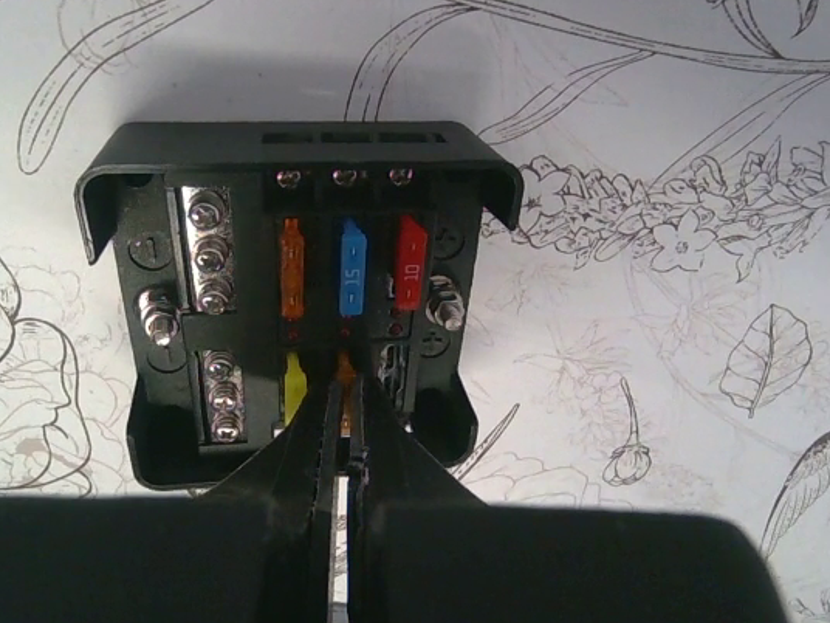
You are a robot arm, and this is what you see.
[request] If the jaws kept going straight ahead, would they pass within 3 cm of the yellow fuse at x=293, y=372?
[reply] yes
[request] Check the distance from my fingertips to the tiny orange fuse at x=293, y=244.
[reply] 1.6 in
